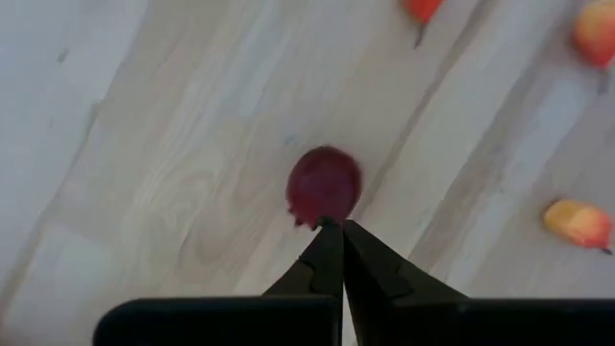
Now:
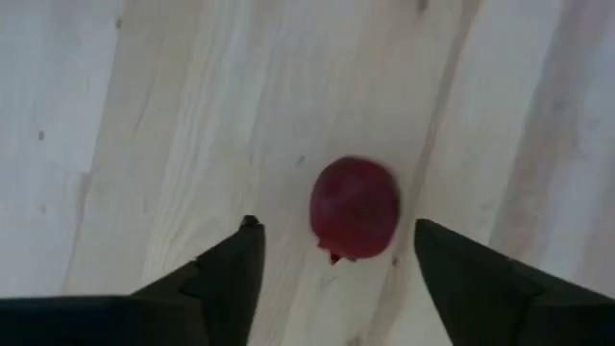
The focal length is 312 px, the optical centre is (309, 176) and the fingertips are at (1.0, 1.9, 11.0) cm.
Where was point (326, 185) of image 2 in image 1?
[306, 166]
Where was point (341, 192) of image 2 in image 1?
[317, 173]
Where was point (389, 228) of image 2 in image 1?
[347, 209]
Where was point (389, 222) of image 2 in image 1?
[348, 205]
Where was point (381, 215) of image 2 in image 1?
[343, 198]
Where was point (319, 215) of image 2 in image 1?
[295, 188]
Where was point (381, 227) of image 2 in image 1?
[341, 207]
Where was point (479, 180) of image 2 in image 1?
[425, 190]
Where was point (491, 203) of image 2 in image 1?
[429, 209]
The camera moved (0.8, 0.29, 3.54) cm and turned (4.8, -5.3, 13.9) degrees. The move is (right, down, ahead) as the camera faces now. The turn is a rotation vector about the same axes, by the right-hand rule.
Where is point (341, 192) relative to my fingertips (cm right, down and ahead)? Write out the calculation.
In image 1: (317, 173)
Lens distortion: small
Without the rotation = (317, 173) rotated by (-4.8, 5.3, -13.9) degrees = (348, 194)
Shift in x = 348 - 341 = 7 px, too small to triangulate
Depth by eye ≈ 13.1 cm
Right of the camera = (x - centre x) · depth / focal length = (341 - 309) · 13.1 / 312 = 1.3 cm
Down from the camera = (y - centre y) · depth / focal length = (192 - 176) · 13.1 / 312 = 0.7 cm
Offset = (right, down, depth) - fingertips = (1.3, 0.7, 13.1) - (1.0, 1.9, 11.0) = (0.3, -1.2, 2.1) cm
Between the fingers? no
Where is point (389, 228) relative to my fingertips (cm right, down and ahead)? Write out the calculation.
In image 1: (347, 209)
Lens distortion: small
Without the rotation = (347, 209) rotated by (-4.8, 5.3, -13.9) degrees = (387, 222)
Shift in y = 222 - 228 = -6 px, too small to triangulate
Depth by eye ≈ 13.2 cm
Right of the camera = (x - centre x) · depth / focal length = (389 - 309) · 13.2 / 312 = 3.4 cm
Down from the camera = (y - centre y) · depth / focal length = (228 - 176) · 13.2 / 312 = 2.2 cm
Offset = (right, down, depth) - fingertips = (3.4, 2.2, 13.2) - (1.0, 1.9, 11.0) = (2.4, 0.3, 2.2) cm
Between the fingers? no
